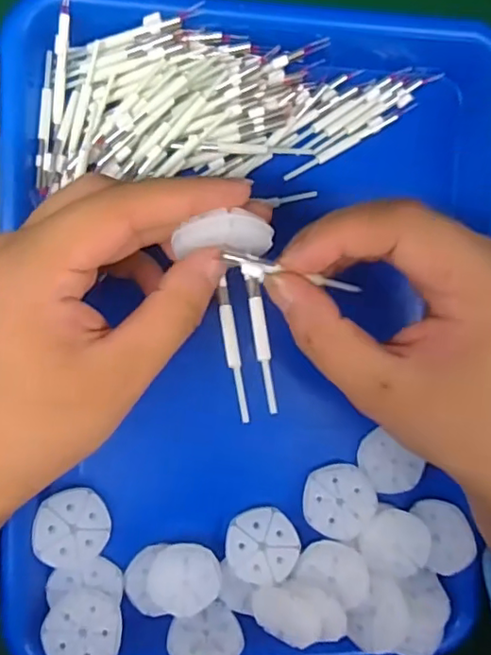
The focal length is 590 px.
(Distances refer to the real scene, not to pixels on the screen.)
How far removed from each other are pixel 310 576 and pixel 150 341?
0.572 ft

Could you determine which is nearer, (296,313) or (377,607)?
(296,313)

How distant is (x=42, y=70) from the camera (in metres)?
0.270

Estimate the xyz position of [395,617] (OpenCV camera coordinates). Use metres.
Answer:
(0.078, 0.150, 0.315)

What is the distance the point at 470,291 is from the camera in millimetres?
212

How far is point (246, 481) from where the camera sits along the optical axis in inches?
13.53

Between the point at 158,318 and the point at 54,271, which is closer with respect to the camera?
the point at 54,271

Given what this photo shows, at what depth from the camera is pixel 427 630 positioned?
12.77 inches

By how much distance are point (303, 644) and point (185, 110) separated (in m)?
0.272

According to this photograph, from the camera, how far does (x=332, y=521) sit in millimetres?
324

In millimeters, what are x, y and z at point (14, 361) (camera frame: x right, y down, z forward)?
(-79, 11, 202)

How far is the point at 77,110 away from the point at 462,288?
193 millimetres

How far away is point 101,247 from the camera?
20.2 centimetres

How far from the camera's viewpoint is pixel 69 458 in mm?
230

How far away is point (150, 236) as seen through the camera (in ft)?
0.749

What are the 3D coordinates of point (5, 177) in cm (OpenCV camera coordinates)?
(-10.9, -6.8, 26.4)

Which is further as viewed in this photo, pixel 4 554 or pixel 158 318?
pixel 4 554

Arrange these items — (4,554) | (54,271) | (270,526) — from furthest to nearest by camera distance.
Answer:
(270,526), (4,554), (54,271)

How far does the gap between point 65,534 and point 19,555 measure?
0.023 m

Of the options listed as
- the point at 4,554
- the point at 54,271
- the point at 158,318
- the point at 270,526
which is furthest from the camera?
the point at 270,526

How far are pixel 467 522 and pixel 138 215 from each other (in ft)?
0.780

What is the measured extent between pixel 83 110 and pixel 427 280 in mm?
180

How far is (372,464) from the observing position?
329mm
